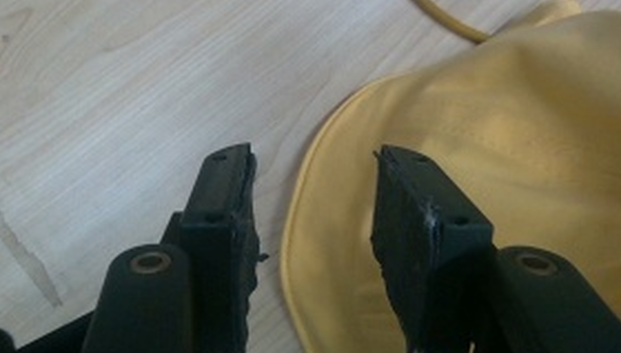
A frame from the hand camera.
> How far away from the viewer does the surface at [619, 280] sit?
0.126 meters.
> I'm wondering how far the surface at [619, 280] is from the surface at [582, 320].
0.077 meters.
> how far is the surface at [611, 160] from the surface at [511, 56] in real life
0.051 meters.
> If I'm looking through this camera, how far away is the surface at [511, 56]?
0.171 meters.
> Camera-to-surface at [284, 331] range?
0.226 meters.
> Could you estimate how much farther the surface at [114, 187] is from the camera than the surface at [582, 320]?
0.175 meters.
